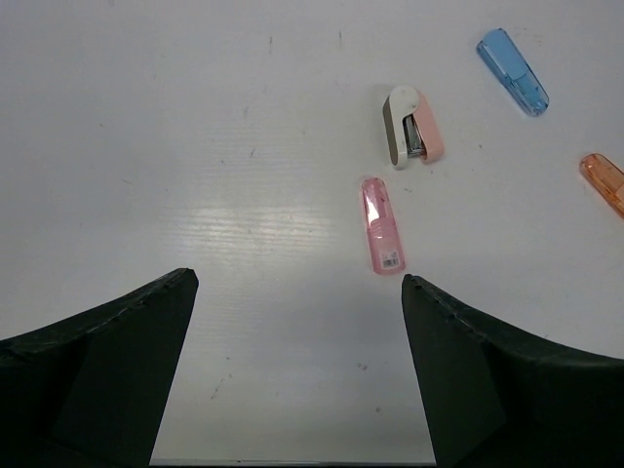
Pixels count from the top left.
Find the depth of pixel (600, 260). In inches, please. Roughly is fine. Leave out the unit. 13
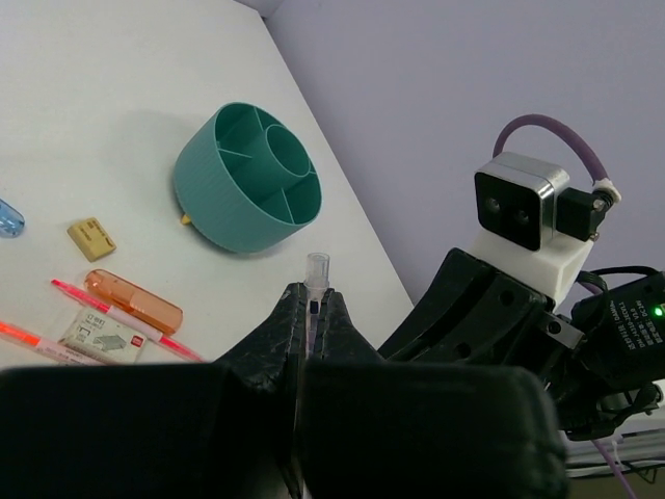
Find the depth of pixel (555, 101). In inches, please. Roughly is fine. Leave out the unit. 24
